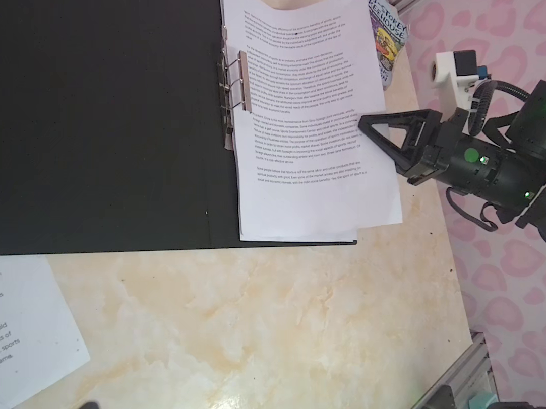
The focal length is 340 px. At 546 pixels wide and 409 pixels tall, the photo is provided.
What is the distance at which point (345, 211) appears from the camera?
1.429 feet

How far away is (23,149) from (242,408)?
286 mm

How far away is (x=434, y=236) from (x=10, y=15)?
70.1cm

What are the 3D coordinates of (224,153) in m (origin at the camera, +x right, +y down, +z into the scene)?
(-0.054, -0.051, 0.377)

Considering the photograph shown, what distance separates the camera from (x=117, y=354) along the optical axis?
263mm

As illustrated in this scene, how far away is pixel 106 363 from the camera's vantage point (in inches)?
10.08

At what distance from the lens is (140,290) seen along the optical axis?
0.939 feet

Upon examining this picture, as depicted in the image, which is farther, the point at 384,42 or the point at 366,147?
the point at 384,42

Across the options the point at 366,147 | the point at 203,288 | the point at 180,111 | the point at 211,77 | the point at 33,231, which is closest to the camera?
the point at 33,231

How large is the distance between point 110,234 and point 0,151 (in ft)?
0.303

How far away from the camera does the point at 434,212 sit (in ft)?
2.323

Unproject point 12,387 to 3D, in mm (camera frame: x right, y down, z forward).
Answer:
(-176, 116, 216)

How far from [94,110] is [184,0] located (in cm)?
17.3

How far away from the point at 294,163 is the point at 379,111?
0.122 m

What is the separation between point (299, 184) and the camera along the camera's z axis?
443 millimetres

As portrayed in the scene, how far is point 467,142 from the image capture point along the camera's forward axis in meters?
0.386

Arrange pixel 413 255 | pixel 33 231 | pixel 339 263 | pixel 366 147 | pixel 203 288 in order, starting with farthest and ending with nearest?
pixel 413 255 → pixel 339 263 → pixel 366 147 → pixel 203 288 → pixel 33 231

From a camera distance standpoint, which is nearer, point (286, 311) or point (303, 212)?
point (286, 311)

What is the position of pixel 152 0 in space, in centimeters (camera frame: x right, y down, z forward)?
(-12.5, -19.4, 35.8)

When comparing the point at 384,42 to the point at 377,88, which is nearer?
the point at 377,88

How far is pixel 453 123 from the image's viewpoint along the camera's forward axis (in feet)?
1.225

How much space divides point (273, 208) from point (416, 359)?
0.362 metres

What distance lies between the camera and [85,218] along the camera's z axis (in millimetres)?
269
